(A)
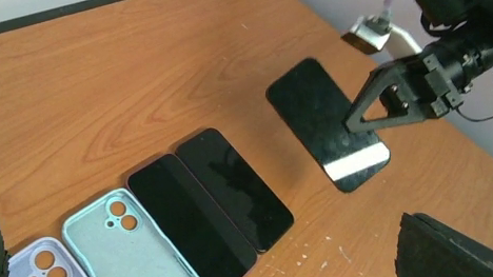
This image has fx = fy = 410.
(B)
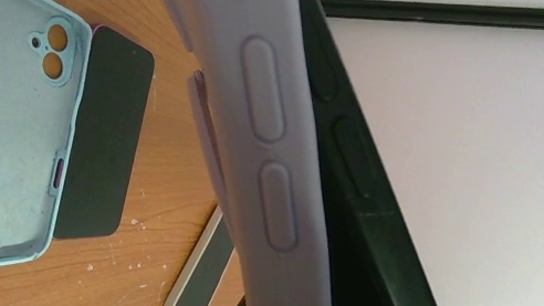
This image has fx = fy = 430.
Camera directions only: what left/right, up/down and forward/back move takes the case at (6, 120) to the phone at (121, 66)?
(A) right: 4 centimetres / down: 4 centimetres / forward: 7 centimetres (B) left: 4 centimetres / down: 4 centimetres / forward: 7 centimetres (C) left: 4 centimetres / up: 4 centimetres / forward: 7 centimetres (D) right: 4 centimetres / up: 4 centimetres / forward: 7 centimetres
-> D
